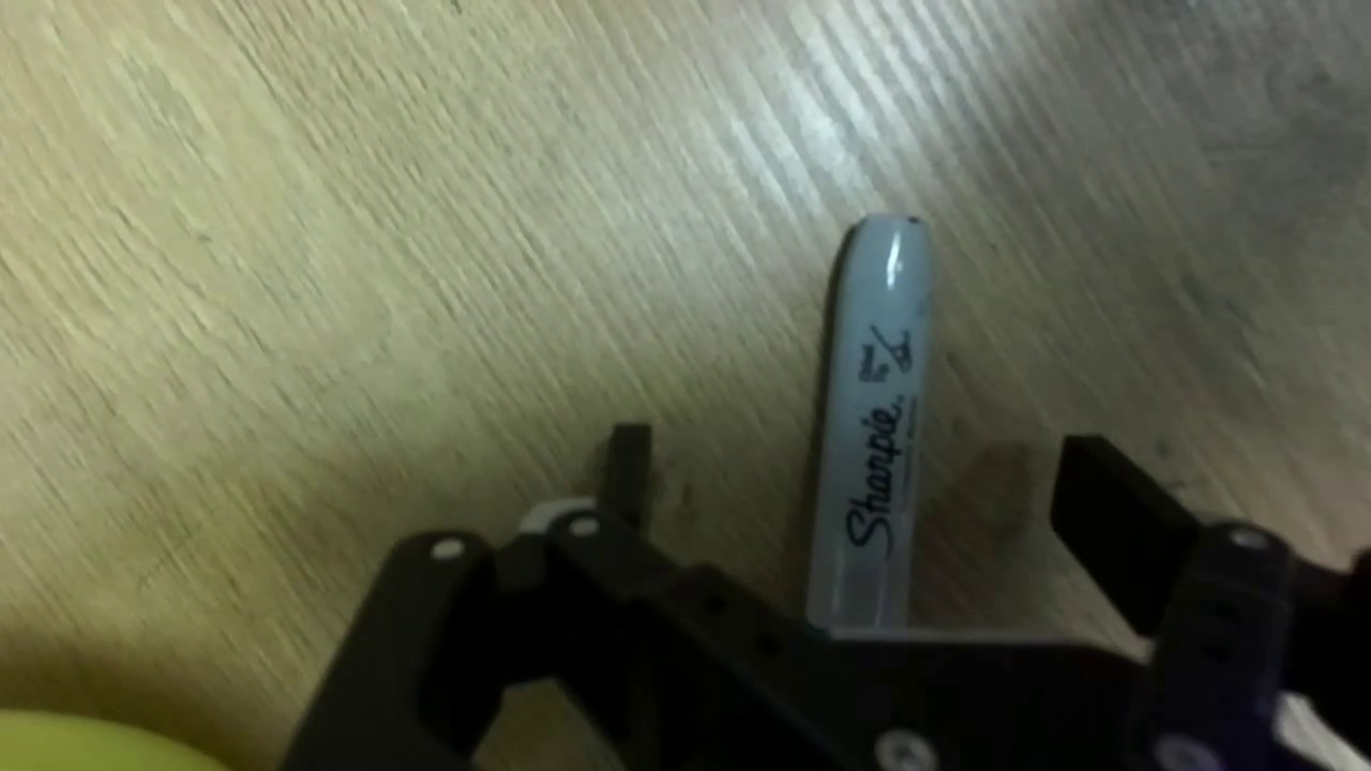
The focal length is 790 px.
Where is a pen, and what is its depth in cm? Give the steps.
Location: (874, 427)
Edges: (822, 419), (919, 427)
Apparent span = sqrt((919 - 822)^2 + (427 - 419)^2) = 97 px
Actual span: about 2.0 cm
Distance = focal length * actual span / apparent span = 790 * 2.0 / 97 = 16.3 cm
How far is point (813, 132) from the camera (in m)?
0.17
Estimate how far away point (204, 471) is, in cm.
17.3
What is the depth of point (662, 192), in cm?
16.7
